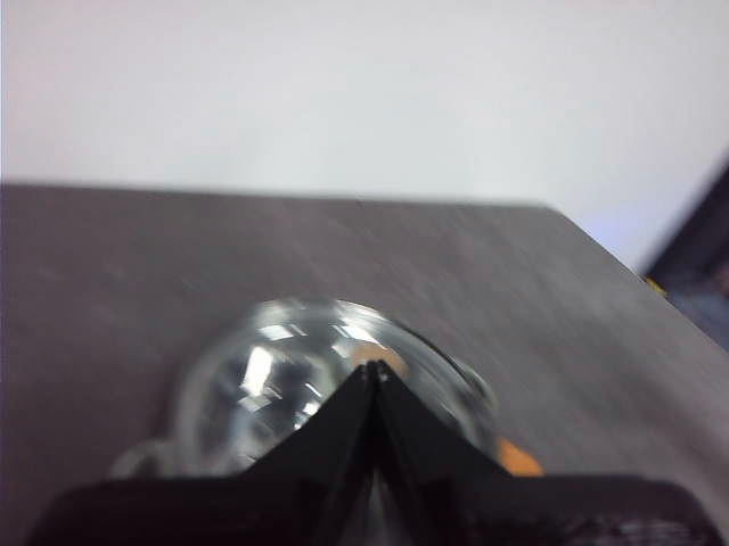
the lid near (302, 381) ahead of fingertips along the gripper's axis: 0.269 metres
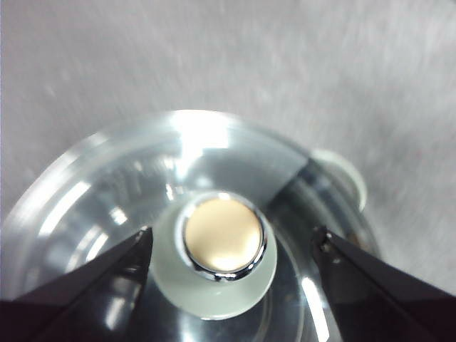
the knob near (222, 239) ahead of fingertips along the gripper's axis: 0.022 metres
